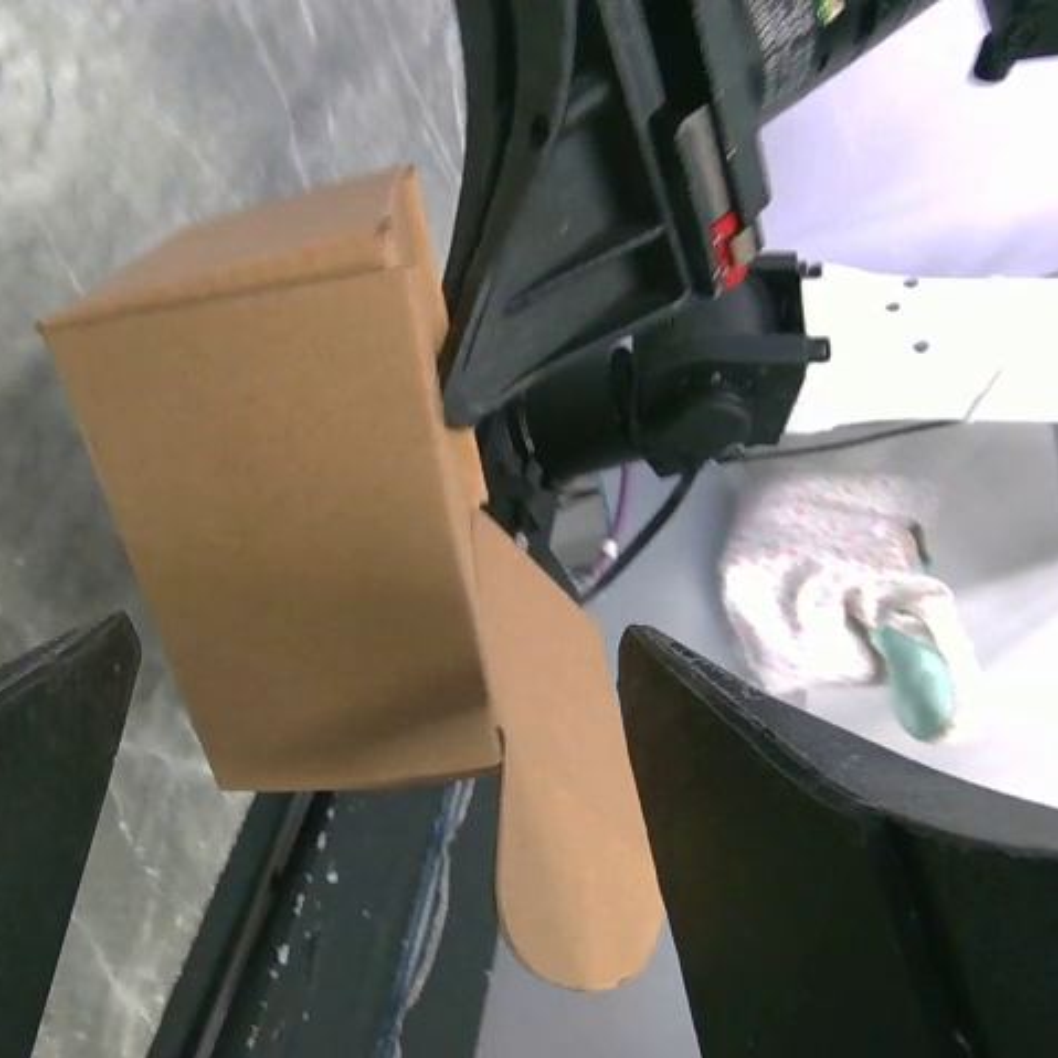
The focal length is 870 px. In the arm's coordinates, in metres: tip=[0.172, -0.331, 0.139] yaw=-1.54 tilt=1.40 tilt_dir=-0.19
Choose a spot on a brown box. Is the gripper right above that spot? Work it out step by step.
Brown box: pixel (367, 639)
Going straight down, the gripper lands at: (307, 652)
Gap right in the image: about 0.005 m
Gap up in the image: about 0.003 m
Image right, in the arm's axes = (cos(yaw), sin(yaw)) = (cos(-1.54), sin(-1.54)) = (0.031, -1.000)
Image up, in the arm's axes = (-sin(yaw), cos(yaw)) = (1.000, 0.031)
Move = gap right * image right + gap up * image up = 0.005 * (0.031, -1.000) + 0.003 * (1.000, 0.031) = (0.003, -0.005) m
Target = tip + move = (0.172, -0.331) + (0.003, -0.005) = (0.175, -0.336) m
Length of the move = sqrt(0.003^2 + (-0.005)^2) = 0.006 m
Lined up (within 0.02 m)? 0.006 < 0.02, so yes
